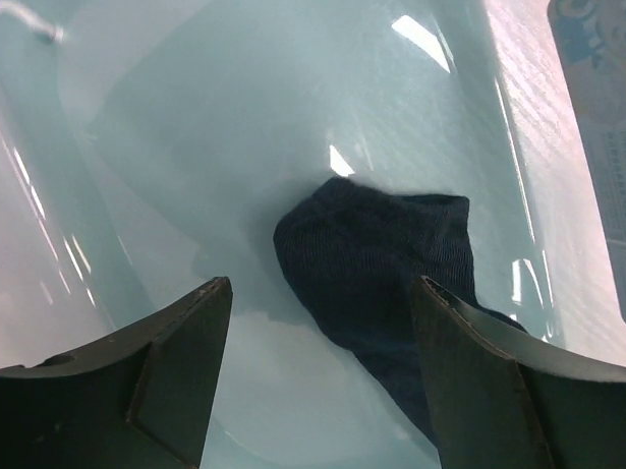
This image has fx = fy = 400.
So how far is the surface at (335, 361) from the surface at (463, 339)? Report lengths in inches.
3.9 in

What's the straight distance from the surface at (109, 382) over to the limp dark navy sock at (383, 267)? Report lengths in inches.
4.2 in

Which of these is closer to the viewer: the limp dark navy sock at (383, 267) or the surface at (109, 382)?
The surface at (109, 382)

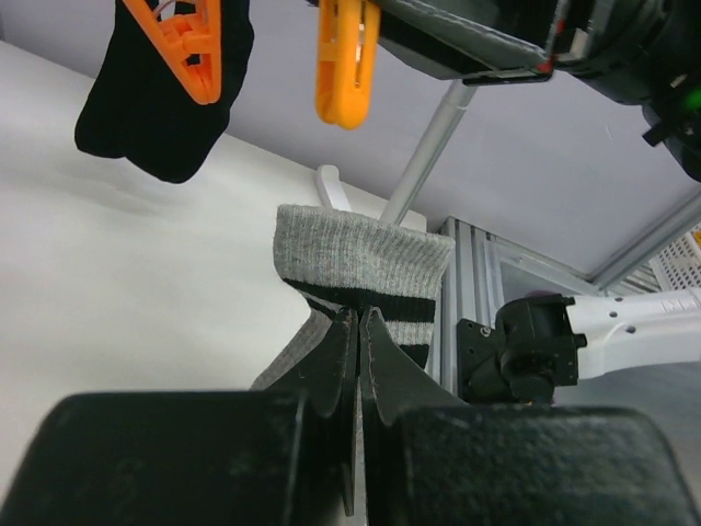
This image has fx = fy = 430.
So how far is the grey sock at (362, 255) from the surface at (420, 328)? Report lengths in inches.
1.6 in

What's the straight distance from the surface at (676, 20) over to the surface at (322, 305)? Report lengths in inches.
8.5 in

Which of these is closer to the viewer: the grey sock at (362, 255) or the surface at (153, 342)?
The grey sock at (362, 255)

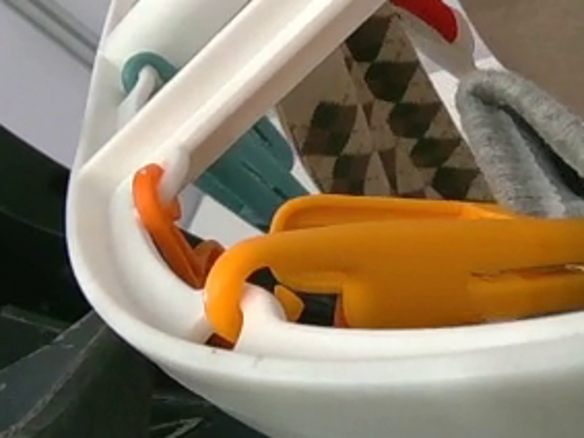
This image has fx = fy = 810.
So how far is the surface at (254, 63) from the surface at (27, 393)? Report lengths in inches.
2.2 in

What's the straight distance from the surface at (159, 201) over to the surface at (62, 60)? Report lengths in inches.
36.4 in

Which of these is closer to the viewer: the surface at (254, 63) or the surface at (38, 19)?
The surface at (254, 63)

